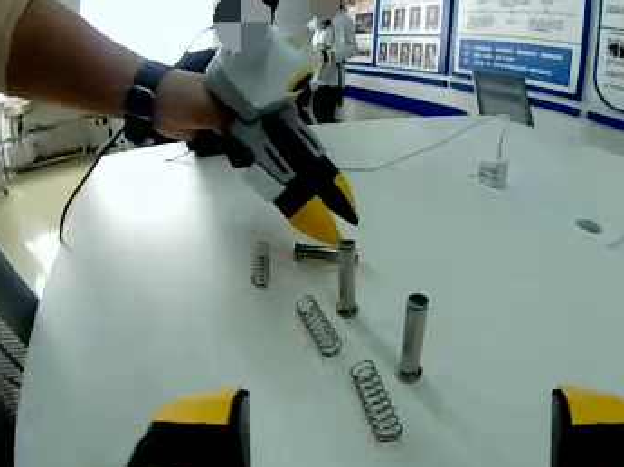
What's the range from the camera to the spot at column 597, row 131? Roughly 1.682 m.
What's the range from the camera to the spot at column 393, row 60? Roughly 3.338 m.
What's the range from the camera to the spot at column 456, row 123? Roughly 0.971 m.
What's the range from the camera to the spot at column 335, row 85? Roughly 2.435 m.
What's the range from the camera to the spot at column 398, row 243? Roughly 0.370 m.
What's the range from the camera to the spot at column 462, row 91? Roughly 2.649 m.
